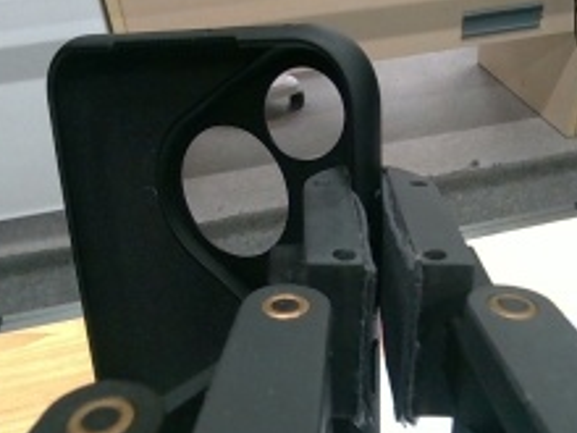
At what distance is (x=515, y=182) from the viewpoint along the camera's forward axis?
149.5 centimetres

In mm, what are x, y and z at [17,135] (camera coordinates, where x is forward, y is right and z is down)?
(1289, -612, -185)

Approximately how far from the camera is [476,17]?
1356mm

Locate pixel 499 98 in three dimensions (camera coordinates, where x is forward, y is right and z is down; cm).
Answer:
(184.5, 70.5, -39.4)

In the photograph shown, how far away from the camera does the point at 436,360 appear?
0.081 metres

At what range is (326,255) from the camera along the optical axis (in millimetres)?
82

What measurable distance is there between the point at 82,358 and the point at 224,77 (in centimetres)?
28.6

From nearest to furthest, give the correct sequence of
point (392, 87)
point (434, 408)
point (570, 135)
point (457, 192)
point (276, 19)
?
point (434, 408) < point (276, 19) < point (457, 192) < point (570, 135) < point (392, 87)

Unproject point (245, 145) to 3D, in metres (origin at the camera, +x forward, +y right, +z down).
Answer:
(1.760, -0.132, -0.222)

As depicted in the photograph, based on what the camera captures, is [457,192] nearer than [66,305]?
No

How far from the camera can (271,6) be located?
1257mm

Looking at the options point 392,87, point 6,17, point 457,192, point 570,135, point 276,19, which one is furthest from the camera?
point 392,87

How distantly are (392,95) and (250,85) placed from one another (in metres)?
1.867

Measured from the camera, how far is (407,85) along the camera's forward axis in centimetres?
198.0

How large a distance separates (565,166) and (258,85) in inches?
62.93

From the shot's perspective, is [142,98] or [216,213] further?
[216,213]

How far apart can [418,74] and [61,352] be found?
6.156ft

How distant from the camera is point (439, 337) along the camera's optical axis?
79mm

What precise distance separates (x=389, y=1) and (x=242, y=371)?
4.467 feet

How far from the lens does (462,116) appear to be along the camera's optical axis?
1776mm

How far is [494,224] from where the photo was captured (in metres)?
1.374

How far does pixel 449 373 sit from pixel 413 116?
1799 mm

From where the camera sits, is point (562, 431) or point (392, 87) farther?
point (392, 87)
